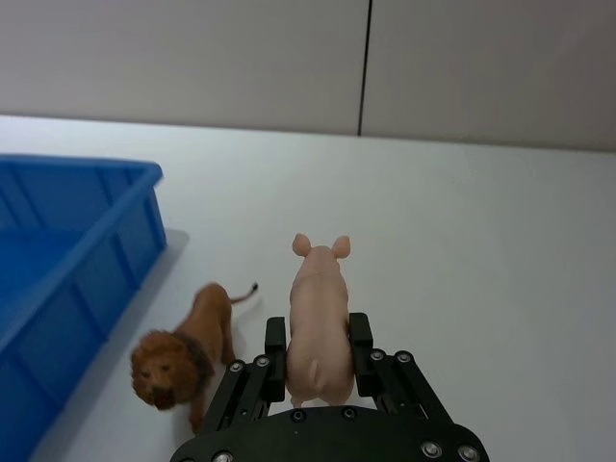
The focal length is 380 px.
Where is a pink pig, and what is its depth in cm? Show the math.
Location: (320, 285)
Edges: (290, 320), (347, 320)
Span in pixels = 347 - 290 = 57 px
True span ~ 2.5 cm
Depth = focal length * true span / span in pixels = 380 * 2.5 / 57 = 16.7 cm
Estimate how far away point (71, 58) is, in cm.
51.7
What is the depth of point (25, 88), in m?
0.555
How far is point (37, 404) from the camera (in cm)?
19.2
